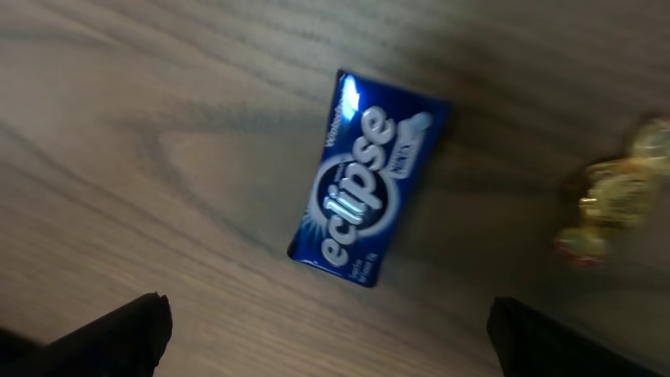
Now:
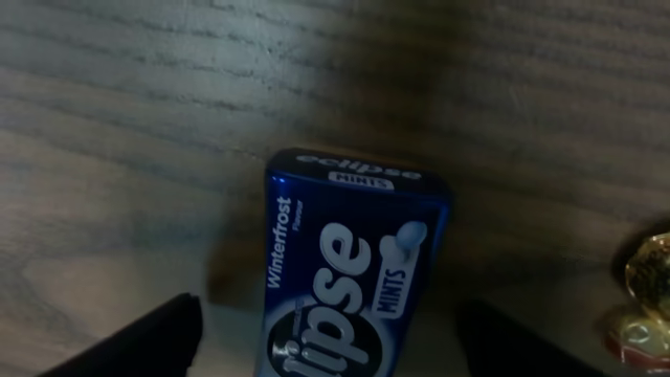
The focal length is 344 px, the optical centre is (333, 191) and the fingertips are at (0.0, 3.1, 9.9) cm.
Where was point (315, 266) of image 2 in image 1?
[356, 135]
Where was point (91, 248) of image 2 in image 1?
[206, 126]
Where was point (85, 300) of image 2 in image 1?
[193, 163]
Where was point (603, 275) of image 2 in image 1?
[553, 197]
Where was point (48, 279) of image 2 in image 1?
[174, 145]
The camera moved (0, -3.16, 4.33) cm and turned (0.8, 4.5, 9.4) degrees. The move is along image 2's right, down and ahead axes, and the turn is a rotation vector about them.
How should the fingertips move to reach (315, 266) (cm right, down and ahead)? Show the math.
In image 1: (356, 135)
Lens distortion: small
With the camera's turn undone = (356, 135) rotated by (-0.8, -4.5, -9.4) degrees = (320, 139)
Shift in y = 139 - 266 = -127 px
Pixels from centre = 139 - 191 = -52 px
Depth = (focal length · move down - pixels from centre · move ahead) / shift = (344 · (-3.16) - (-52) · 4.33) / (-127) = (-1087.04 - (-225.16)) / (-127) = -861.88 / (-127) = 6.8 cm
Right of the camera = (x - centre x) · depth / focal length = (315 - 333) · 6.8 / 344 = -0.4 cm
Down from the camera = (y - centre y) · depth / focal length = (266 - 191) · 6.8 / 344 = 1.5 cm
Offset = (right, down, depth) - fingertips = (-0.4, 1.5, 6.8) - (0.0, 3.1, 9.9) = (-0.4, -1.6, -3.1) cm
Between the fingers? no
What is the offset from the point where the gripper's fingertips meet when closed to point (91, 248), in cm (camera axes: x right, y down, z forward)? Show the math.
In image 1: (206, 126)
Lens distortion: small
With the camera's turn undone = (206, 126) rotated by (-0.8, -4.5, -9.4) degrees = (166, 153)
Shift in y = 153 - 248 = -95 px
Pixels from centre = 153 - 191 = -38 px
Depth = (focal length · move down - pixels from centre · move ahead) / shift = (344 · (-3.16) - (-38) · 4.33) / (-95) = (-1087.04 - (-164.54)) / (-95) = -922.5 / (-95) = 9.7 cm
Right of the camera = (x - centre x) · depth / focal length = (91 - 333) · 9.7 / 344 = -6.8 cm
Down from the camera = (y - centre y) · depth / focal length = (248 - 191) · 9.7 / 344 = 1.6 cm
Offset = (right, down, depth) - fingertips = (-6.8, 1.6, 9.7) - (0.0, 3.1, 9.9) = (-6.8, -1.5, -0.2) cm
Between the fingers? no
